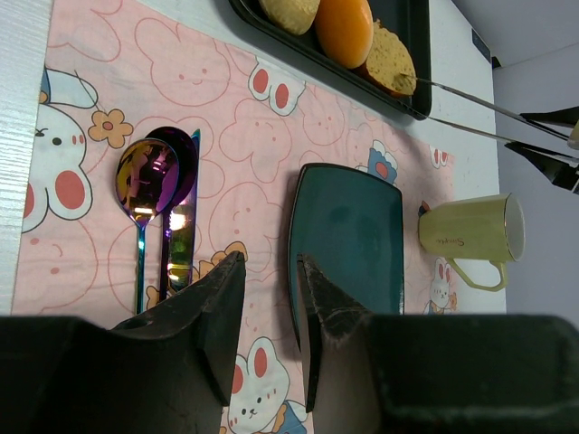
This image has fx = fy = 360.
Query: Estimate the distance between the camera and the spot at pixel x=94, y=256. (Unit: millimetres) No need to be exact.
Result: 213 millimeters.
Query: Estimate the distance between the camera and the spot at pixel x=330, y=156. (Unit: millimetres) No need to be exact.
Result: 372 millimeters.
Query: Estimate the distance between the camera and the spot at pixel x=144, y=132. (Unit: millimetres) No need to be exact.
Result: 239 millimeters.
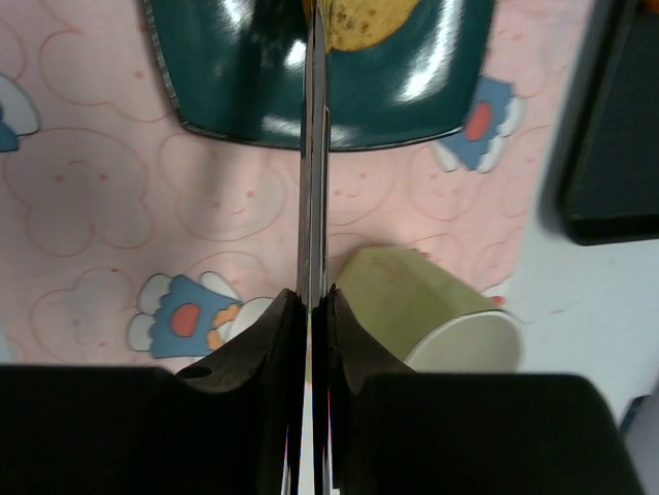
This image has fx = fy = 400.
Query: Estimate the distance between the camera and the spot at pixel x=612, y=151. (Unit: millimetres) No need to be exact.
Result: 326 millimeters.
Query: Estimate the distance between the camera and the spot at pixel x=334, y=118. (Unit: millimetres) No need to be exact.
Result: 225 millimeters.
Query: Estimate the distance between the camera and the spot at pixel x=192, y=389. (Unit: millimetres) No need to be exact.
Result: 42 millimeters.
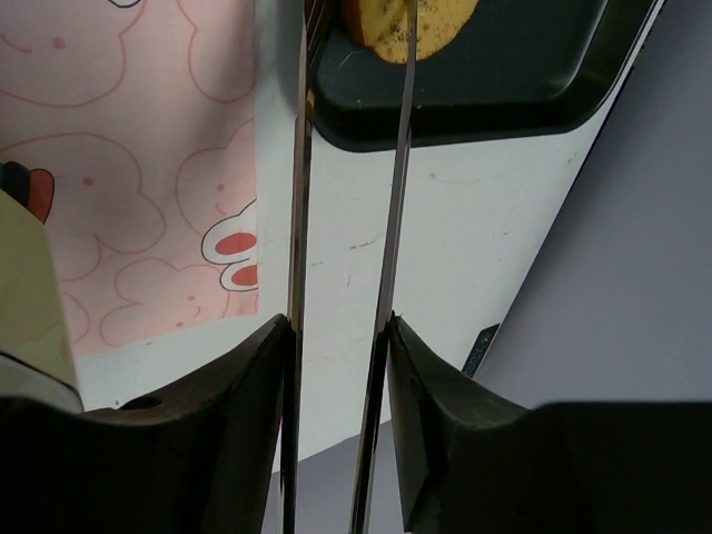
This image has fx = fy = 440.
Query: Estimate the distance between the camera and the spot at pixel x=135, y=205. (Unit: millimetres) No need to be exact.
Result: 205 millimeters.
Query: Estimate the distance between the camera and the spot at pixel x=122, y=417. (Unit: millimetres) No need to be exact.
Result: 61 millimeters.
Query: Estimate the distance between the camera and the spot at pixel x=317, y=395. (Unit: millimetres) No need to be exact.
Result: 402 millimeters.
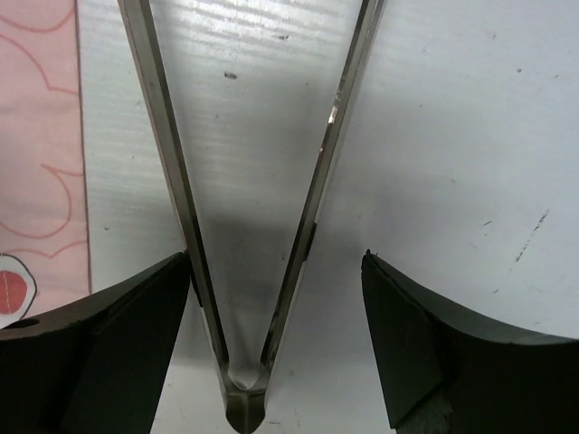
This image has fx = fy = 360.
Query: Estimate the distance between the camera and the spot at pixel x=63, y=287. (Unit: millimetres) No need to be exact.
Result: 151 millimeters.
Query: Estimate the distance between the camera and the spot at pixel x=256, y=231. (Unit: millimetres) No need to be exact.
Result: 148 millimeters.
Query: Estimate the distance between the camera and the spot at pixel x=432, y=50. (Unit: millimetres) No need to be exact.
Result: 125 millimeters.
